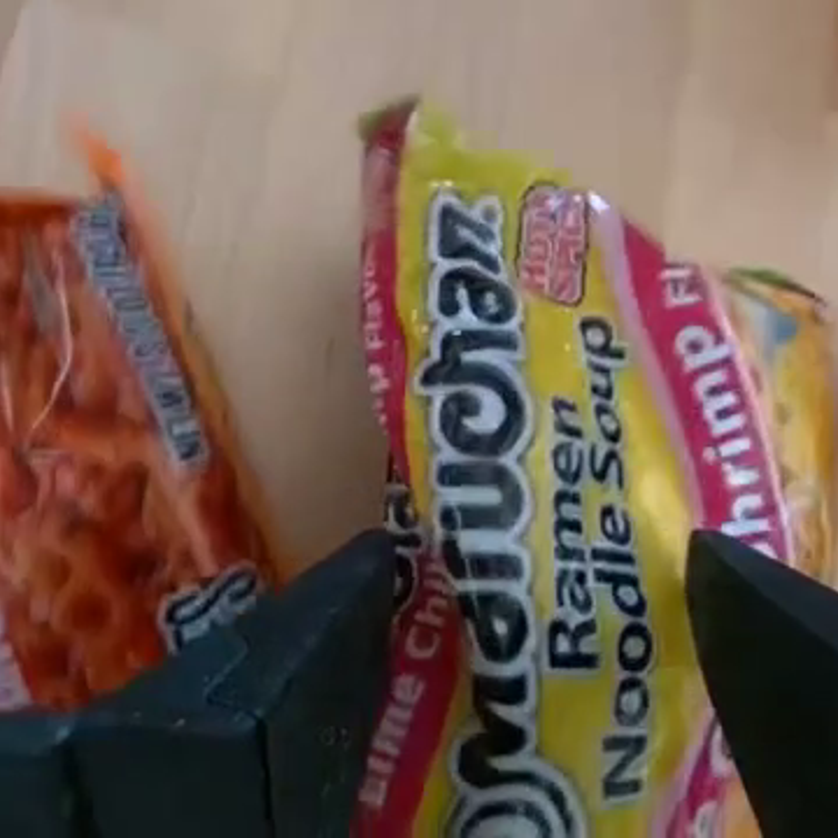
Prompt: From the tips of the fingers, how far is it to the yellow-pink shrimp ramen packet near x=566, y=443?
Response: 19 mm

